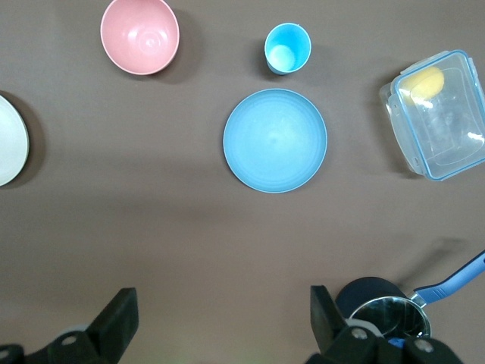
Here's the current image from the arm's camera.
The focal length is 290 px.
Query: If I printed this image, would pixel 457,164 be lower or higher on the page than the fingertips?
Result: higher
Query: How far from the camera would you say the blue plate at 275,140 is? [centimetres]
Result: 58.2
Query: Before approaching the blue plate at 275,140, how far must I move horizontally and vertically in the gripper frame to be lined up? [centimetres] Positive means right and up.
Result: 7.6, 9.5
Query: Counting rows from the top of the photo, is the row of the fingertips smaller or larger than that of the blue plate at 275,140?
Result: larger
